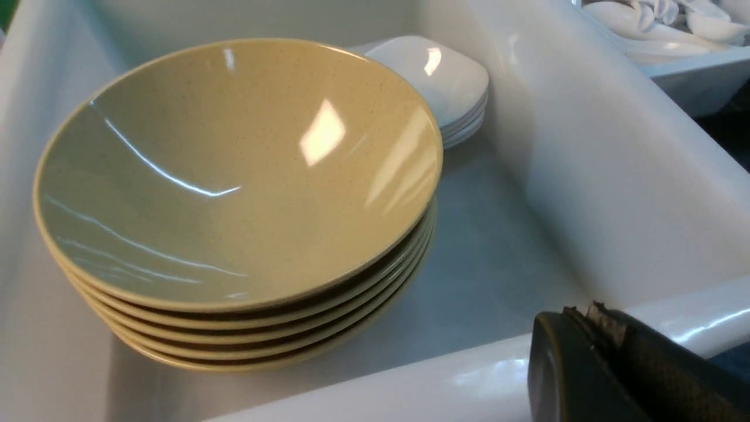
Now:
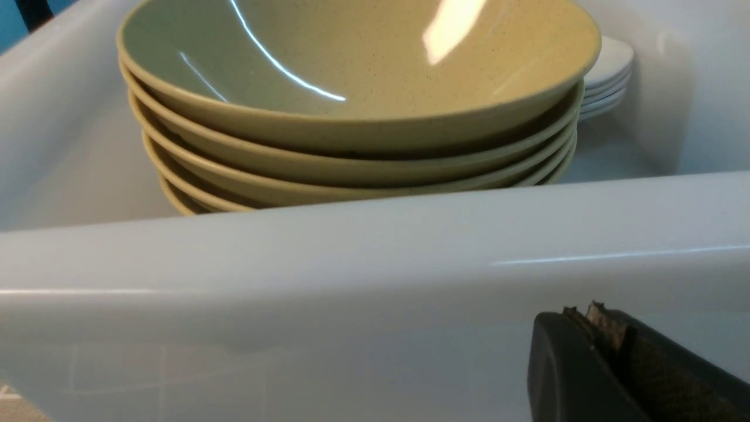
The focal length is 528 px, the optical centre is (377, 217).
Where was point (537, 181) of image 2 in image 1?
[407, 276]
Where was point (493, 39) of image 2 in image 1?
[364, 118]
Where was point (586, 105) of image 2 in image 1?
[452, 136]
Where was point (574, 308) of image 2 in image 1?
on the gripper
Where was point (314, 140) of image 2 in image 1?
[230, 315]
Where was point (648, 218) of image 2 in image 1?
[455, 393]
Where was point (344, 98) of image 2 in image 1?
[244, 177]
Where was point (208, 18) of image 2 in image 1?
[105, 143]
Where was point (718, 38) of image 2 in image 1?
[546, 88]
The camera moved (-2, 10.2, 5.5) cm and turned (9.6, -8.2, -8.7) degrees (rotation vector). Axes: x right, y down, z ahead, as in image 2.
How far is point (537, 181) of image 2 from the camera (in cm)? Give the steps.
Same point in image 1: (407, 276)
Lens distortion: small
Without the rotation = (407, 276) rotated by (-9.6, 8.2, 8.7) degrees = (469, 380)
Parallax in y = 380 − 181 = 199 px
Pixels from centre = 380 − 217 = 163 px
Depth = (focal length × move down − pixels from centre × move ahead) / parallax = (528 × 10.2 − 163 × 5.5) / 199 = (5385.6 − 896.5) / 199 = 4489.1 / 199 = 22.6 cm
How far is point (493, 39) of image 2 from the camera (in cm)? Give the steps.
Same point in image 1: (364, 118)
Lens distortion: small
Without the rotation = (364, 118) rotated by (-9.6, 8.2, 8.7) degrees = (448, 212)
Parallax in y = 212 − 39 = 173 px
Pixels from centre = 212 − 217 = -5 px
Depth = (focal length × move down − pixels from centre × move ahead) / parallax = (528 × 10.2 − (-5) × 5.5) / 173 = (5385.6 − (-27.5)) / 173 = 5413.1 / 173 = 31.3 cm
